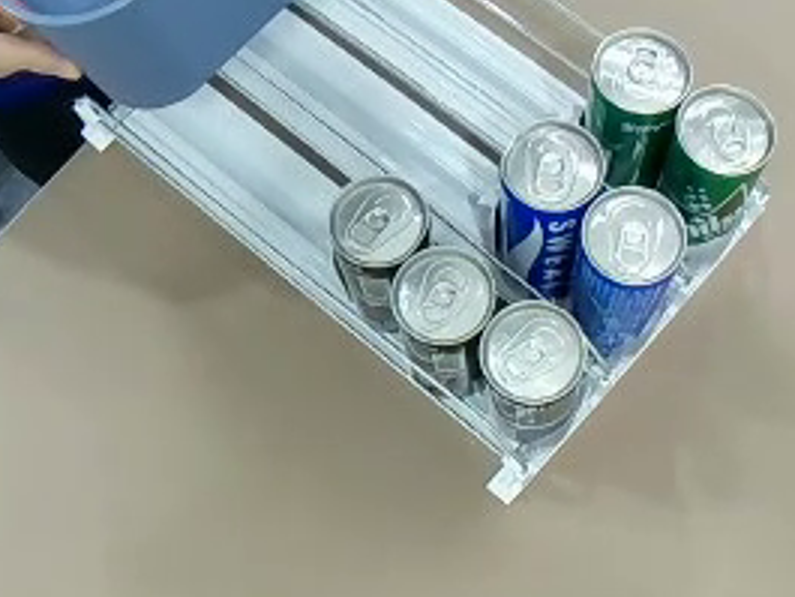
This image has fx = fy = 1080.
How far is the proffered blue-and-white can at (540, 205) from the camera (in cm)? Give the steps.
True span ≈ 4.0 cm
Edge pixels: (502, 194), (579, 218)
Span in the image = √((579 − 502)² + (218 − 194)²) = 81 px
Distance = focal length × true span / span in the image = 1080 × 4.0 / 81 = 53.3 cm
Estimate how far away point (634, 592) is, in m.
0.61
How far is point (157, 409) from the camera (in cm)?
65.9
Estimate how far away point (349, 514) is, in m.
0.64
